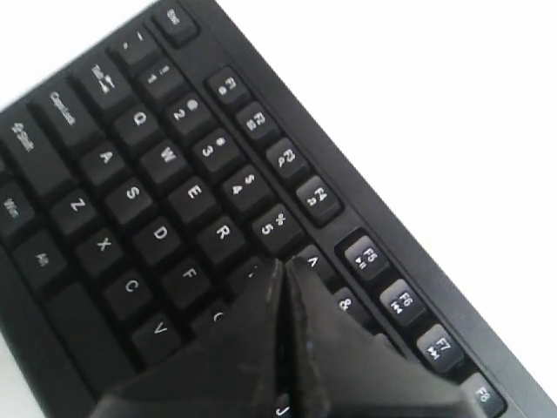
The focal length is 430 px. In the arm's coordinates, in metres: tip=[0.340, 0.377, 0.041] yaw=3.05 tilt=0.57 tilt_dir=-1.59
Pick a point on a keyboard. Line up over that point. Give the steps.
Keyboard: pixel (163, 165)
Spot straight below the gripper: (284, 305)
Error right in the image ≈ -0.048 m
Error up in the image ≈ 0.052 m
Image right, in the arm's axes = (cos(yaw), sin(yaw)) = (cos(3.05), sin(3.05)) = (-0.996, 0.091)
Image up, in the arm's axes = (-sin(yaw), cos(yaw)) = (-0.091, -0.996)
Move = error right * image right + error up * image up = -0.048 * (-0.996, 0.091) + 0.052 * (-0.091, -0.996) = (0.043, -0.056) m
Goal = tip + move = (0.340, 0.377) + (0.043, -0.056) = (0.383, 0.321) m
Distance to move = sqrt(0.043^2 + (-0.056)^2) = 0.071 m
Lined up to begin with (within 0.02 m)? 0.071 >= 0.02, so no
